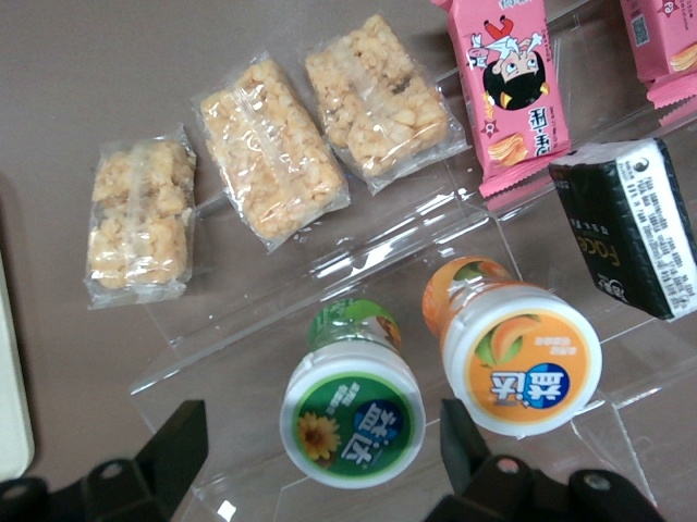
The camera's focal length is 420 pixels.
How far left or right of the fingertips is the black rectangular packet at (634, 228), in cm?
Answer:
Probably 12.2cm right.
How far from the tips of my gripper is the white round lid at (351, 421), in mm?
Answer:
The fingertips are 11mm from the white round lid at (351, 421).
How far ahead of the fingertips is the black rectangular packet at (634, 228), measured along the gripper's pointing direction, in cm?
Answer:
2.1cm ahead.
